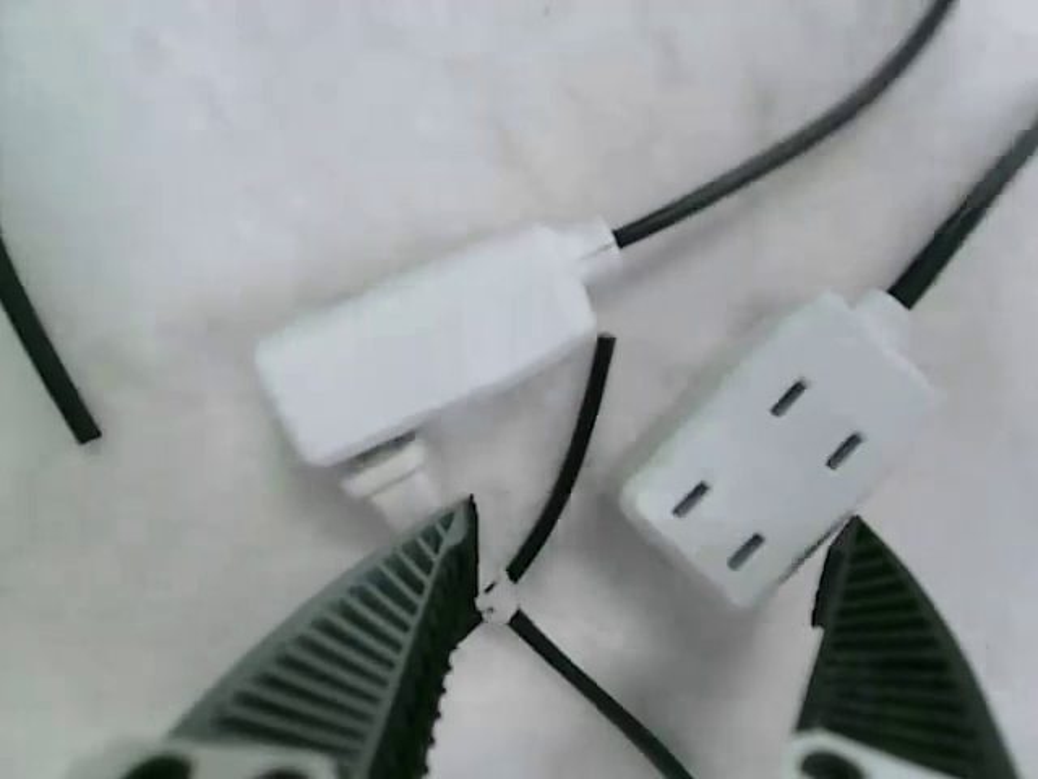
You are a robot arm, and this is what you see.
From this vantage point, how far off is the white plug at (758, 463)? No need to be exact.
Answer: 12 centimeters
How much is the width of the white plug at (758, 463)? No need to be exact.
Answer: 3 centimeters
